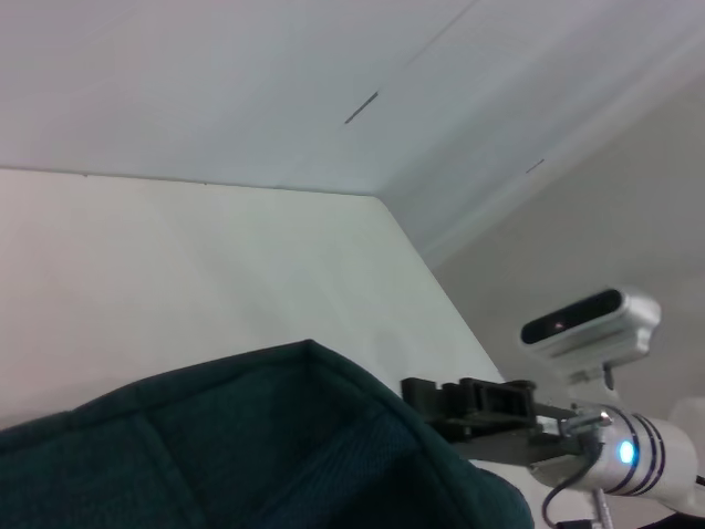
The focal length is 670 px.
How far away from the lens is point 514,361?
1526 mm

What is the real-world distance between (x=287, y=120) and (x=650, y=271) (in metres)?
1.080

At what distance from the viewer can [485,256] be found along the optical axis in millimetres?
1516

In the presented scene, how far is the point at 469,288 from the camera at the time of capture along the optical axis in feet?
5.044

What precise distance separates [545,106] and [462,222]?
0.398 meters

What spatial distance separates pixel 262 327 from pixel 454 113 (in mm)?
385

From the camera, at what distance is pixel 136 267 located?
0.469 m

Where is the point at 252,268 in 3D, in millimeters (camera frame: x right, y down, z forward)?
(-86, 3, 578)

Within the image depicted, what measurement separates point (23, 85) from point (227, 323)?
21.5 cm

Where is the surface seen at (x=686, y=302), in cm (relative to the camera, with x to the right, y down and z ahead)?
(68.6, 7.9, 140.4)

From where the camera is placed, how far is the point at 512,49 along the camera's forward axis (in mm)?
710

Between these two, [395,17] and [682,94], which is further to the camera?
[682,94]

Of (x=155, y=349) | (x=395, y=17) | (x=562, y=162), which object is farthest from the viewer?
(x=562, y=162)

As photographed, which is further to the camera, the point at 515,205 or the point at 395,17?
the point at 515,205

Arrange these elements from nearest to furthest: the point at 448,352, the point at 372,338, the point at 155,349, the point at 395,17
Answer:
the point at 155,349 → the point at 395,17 → the point at 372,338 → the point at 448,352

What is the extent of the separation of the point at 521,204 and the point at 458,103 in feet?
2.457

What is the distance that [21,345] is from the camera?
36.4 cm

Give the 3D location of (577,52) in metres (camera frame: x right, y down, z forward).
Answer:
(0.270, -0.256, 0.823)

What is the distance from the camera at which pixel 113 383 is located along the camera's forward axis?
396mm

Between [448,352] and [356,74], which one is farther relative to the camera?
[448,352]

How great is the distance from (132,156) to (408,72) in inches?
10.56

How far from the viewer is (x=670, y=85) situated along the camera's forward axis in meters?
1.256

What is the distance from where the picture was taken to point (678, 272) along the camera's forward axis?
1.397m
